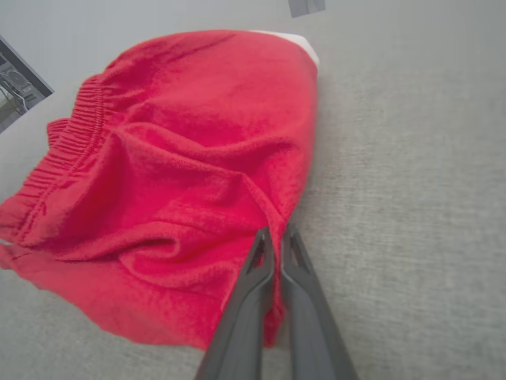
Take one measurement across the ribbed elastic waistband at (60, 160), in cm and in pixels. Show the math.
Real span ≈ 10.1 cm
Endpoints: (6, 240), (103, 98)
Span in the image = sqrt((103 - 6)^2 + (240 - 98)^2) = 172 px
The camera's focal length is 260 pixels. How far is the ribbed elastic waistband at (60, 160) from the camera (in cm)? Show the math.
Distance = focal length * real span / span in the image = 260 * 10.1 / 172 = 15.3 cm
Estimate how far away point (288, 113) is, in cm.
12.5
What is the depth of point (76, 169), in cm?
15.2
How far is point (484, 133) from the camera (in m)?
0.12
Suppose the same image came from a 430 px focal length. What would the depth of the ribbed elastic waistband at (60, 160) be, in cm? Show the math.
Distance = focal length * real span / span in the image = 430 * 10.1 / 172 = 25.2 cm
